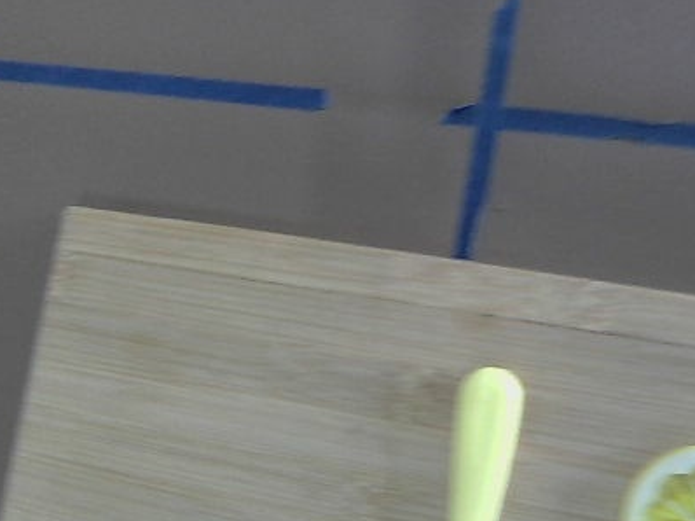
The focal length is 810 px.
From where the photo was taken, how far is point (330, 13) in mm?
354

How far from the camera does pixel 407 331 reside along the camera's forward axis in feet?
1.05

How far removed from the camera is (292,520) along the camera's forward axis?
328 millimetres

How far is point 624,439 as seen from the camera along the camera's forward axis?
0.965ft

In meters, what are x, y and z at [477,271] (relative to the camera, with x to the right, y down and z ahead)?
(0.051, 0.005, 0.314)

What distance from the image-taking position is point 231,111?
14.37 inches

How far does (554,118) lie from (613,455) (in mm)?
135

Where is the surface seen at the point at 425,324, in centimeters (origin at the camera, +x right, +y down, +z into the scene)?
(3.1, 2.5, 31.8)

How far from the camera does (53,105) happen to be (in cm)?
39.2

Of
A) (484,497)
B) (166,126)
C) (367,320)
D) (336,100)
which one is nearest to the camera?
(484,497)

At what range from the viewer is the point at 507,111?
0.33 metres

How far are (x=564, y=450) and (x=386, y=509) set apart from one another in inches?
2.87

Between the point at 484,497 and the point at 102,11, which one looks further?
the point at 102,11

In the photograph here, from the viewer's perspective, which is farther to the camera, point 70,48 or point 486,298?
point 70,48

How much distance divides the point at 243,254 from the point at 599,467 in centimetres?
16.5

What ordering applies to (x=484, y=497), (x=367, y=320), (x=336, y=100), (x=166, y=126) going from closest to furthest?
(x=484, y=497) < (x=367, y=320) < (x=336, y=100) < (x=166, y=126)

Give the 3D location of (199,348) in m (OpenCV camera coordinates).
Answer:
(-0.061, 0.036, 0.345)

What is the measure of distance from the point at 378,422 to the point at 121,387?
11.3 centimetres

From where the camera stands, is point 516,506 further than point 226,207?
No

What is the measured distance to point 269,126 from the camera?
35.9 cm

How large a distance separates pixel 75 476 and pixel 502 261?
202mm

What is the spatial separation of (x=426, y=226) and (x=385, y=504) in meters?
0.11

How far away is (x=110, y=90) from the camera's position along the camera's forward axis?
0.38m
